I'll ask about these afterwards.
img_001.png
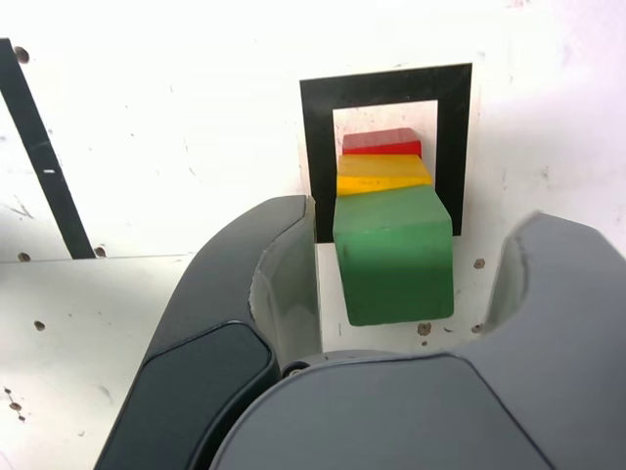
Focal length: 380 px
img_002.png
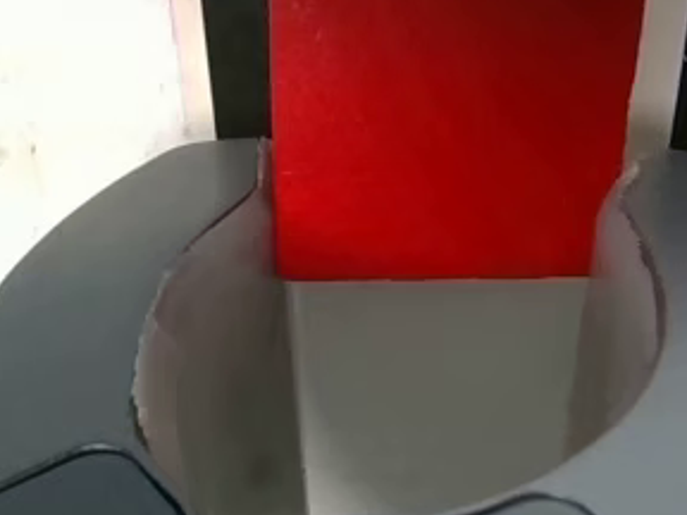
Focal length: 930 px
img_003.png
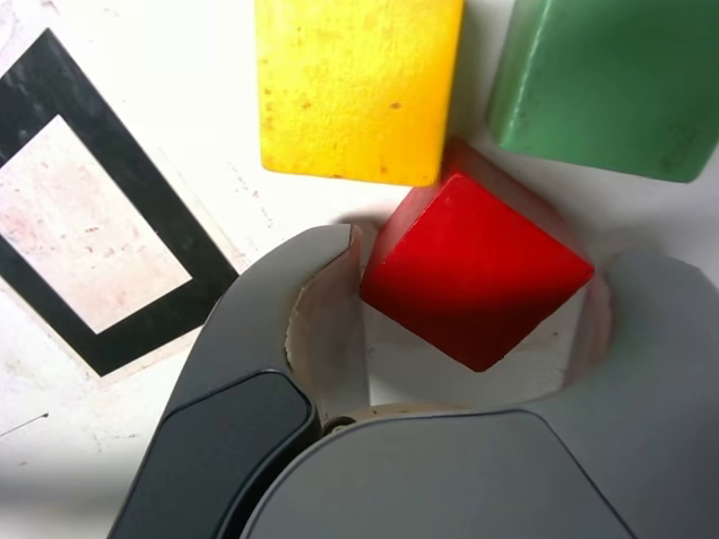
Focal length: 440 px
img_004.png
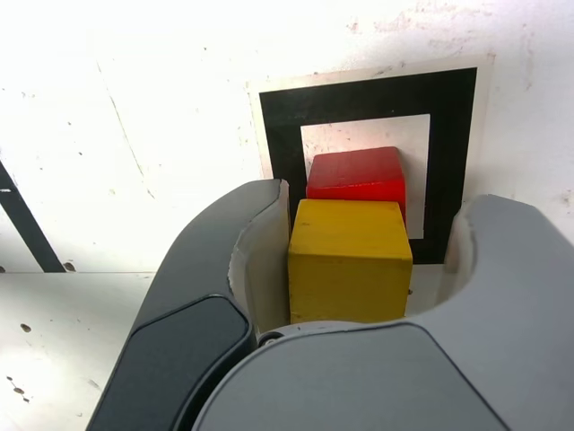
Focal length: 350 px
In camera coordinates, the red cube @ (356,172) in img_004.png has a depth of 154 millimeters.
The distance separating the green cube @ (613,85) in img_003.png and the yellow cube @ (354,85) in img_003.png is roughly 49 millimeters.
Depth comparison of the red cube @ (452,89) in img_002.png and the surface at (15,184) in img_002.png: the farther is the surface at (15,184) in img_002.png.
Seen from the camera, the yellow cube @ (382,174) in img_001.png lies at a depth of 170 millimeters.
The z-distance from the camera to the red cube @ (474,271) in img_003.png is 103 millimeters.
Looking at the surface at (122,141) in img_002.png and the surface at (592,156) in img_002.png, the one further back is the surface at (122,141) in img_002.png.
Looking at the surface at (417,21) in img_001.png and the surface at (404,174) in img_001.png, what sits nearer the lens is the surface at (404,174) in img_001.png.
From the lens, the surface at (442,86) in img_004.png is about 155 millimeters away.
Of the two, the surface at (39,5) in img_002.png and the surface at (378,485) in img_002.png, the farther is the surface at (378,485) in img_002.png.
